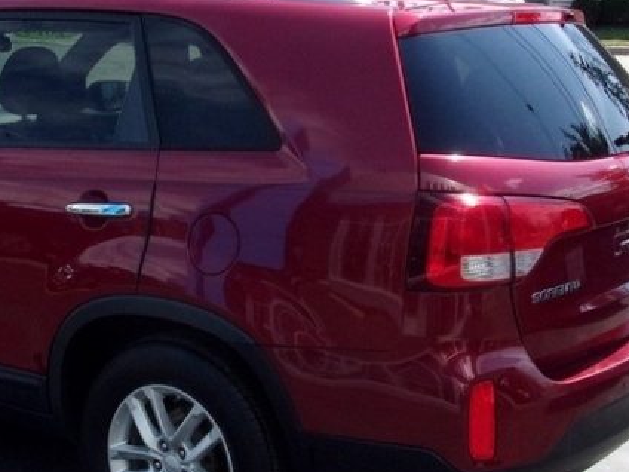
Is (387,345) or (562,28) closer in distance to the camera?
(387,345)

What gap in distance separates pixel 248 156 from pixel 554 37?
115 centimetres

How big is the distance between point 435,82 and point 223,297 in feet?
2.77

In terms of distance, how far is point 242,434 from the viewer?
338 centimetres

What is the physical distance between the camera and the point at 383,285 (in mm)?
3180

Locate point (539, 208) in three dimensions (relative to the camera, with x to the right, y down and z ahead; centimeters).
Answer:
(60, -7, 325)

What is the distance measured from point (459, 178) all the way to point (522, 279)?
1.06 ft

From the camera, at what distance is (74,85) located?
152 inches

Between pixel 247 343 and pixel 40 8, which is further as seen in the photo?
pixel 40 8

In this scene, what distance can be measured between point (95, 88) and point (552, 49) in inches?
57.4

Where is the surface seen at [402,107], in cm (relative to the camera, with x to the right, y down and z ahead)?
(24, -35, 326)

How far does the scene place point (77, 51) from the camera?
12.7 feet

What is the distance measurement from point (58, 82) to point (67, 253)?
2.06 ft

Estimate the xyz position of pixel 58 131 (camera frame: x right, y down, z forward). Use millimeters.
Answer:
(-840, -344, 3829)

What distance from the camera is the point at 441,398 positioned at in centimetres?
315

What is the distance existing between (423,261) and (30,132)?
150cm

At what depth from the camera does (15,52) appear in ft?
13.2

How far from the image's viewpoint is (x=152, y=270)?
3458 mm

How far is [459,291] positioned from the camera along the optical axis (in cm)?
314

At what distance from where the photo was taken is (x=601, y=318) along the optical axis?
352 centimetres

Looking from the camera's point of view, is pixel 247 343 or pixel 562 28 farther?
pixel 562 28
